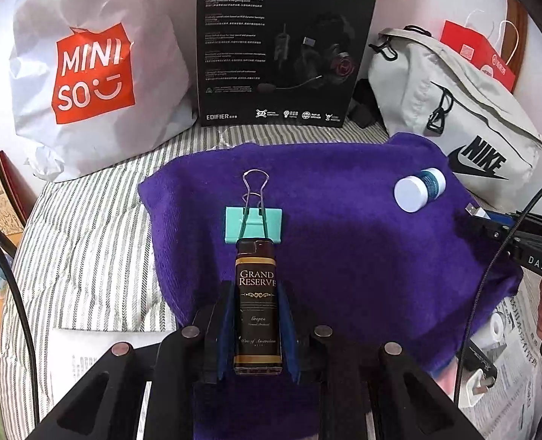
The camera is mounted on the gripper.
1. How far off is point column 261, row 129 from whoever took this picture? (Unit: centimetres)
29.3 centimetres.
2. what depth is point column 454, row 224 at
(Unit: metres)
0.218 metres.
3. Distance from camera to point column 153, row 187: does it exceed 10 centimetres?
Yes.
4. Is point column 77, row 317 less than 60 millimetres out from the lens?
No.
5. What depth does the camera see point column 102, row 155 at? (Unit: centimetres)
19.6 centimetres.
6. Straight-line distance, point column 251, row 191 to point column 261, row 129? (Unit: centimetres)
13.4 centimetres.
